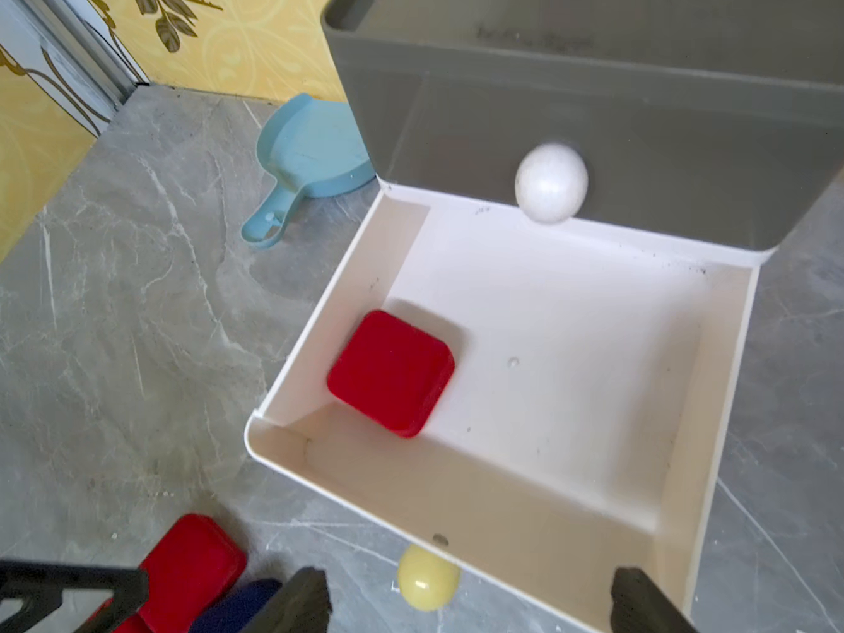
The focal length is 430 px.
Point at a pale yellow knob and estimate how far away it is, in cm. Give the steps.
Pixel: (430, 575)
Edge pixels: (398, 567), (453, 595)
Apparent size = √((453 − 398)² + (595 − 567)²) = 62 px
Real size ≈ 2.7 cm
Distance from the camera = focal length × real size ÷ apparent size = 430 × 2.7 ÷ 62 = 18.7 cm
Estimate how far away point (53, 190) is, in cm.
52.5
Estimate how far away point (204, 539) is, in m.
0.29
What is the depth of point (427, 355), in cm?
23.4
